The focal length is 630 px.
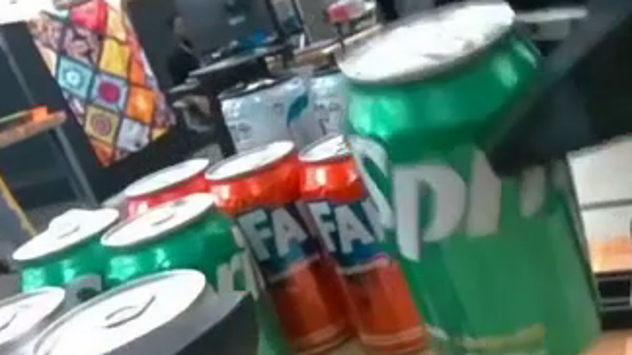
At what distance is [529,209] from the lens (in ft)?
0.57

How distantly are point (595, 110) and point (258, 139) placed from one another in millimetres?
270

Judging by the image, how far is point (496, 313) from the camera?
188 mm

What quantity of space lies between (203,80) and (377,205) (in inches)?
151.82

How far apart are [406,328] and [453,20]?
201 mm

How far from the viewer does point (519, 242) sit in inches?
7.01

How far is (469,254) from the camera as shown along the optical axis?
0.18 m

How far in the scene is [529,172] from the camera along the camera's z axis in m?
0.17

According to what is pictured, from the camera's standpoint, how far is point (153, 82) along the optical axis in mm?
5642

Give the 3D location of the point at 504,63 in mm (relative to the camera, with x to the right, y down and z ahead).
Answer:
(51, -31, 167)

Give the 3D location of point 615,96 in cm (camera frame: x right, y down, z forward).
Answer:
(8.5, -2.3, 16.9)

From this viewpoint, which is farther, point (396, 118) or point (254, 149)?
point (254, 149)

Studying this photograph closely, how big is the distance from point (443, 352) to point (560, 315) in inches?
1.68

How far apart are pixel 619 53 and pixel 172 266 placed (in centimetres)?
20.4

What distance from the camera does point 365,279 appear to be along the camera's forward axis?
0.34 metres

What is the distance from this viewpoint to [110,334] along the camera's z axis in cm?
19.8

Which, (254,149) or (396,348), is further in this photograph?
(254,149)

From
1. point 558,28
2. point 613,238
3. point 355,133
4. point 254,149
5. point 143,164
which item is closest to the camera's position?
point 355,133

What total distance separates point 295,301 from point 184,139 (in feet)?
18.22

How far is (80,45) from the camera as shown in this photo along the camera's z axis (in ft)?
18.00

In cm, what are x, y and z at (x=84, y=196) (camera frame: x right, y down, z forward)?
(-144.1, 12.6, 433.7)

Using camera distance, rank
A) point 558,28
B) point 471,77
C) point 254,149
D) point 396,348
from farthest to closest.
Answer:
point 254,149 → point 396,348 → point 558,28 → point 471,77

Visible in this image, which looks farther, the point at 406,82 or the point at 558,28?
the point at 558,28
